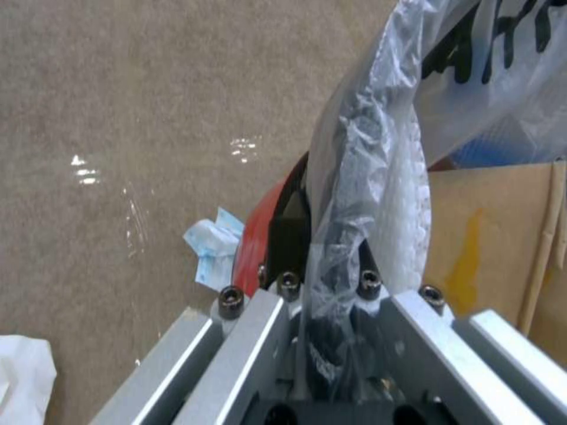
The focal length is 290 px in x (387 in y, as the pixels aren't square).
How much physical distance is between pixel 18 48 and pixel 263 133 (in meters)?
0.433

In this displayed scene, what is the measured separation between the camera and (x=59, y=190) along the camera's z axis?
16.61 inches

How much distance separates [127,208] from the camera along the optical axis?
0.439 meters

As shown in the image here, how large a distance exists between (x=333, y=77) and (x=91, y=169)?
520 millimetres

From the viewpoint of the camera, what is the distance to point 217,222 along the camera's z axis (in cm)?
44.5

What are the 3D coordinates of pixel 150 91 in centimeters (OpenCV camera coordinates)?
(-25.0, -16.4, 53.1)

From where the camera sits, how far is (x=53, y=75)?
19.24 inches

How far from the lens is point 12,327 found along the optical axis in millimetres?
348

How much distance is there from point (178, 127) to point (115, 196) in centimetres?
14.0

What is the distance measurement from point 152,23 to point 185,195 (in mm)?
316

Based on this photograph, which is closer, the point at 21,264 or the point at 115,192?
the point at 21,264

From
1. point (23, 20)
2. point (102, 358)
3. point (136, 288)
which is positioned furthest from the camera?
point (23, 20)

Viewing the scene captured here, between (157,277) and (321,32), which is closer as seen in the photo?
(157,277)

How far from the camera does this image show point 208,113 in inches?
21.64

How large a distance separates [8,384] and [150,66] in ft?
1.407

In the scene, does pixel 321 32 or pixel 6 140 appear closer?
pixel 6 140

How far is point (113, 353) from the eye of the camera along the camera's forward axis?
0.366 m

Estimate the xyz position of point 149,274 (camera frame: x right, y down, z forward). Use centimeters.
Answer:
(-19.6, 7.0, 41.4)

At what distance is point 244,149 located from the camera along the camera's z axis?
541mm

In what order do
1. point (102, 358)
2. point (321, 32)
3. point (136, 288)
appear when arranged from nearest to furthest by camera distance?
point (102, 358), point (136, 288), point (321, 32)

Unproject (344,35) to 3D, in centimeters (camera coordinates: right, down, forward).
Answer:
(15.6, -34.8, 76.3)

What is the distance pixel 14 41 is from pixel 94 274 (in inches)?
14.29

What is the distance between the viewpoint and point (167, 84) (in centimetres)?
54.7
